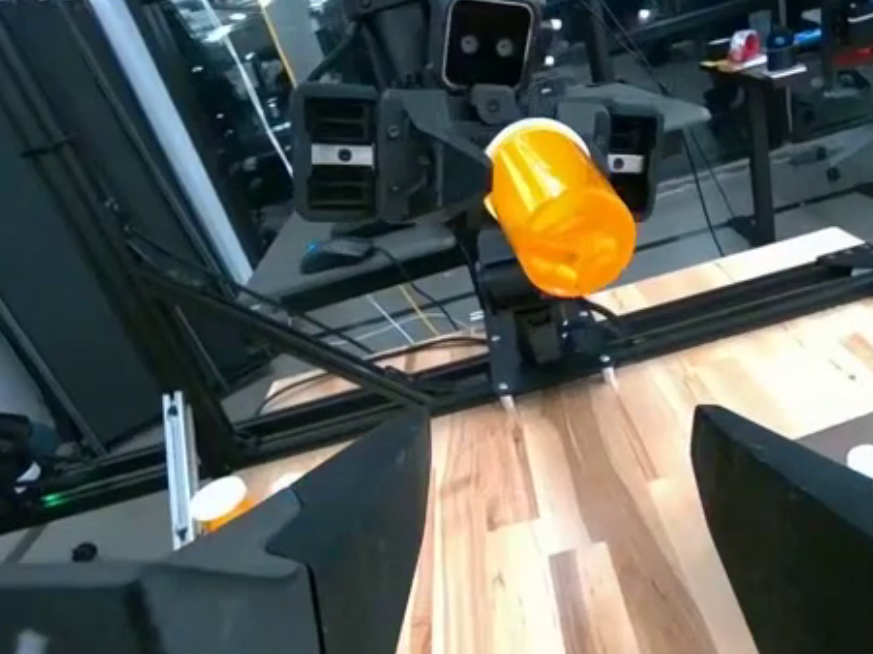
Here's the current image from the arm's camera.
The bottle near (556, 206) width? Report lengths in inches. 1.4 in
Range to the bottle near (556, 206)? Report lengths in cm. 18.9 cm
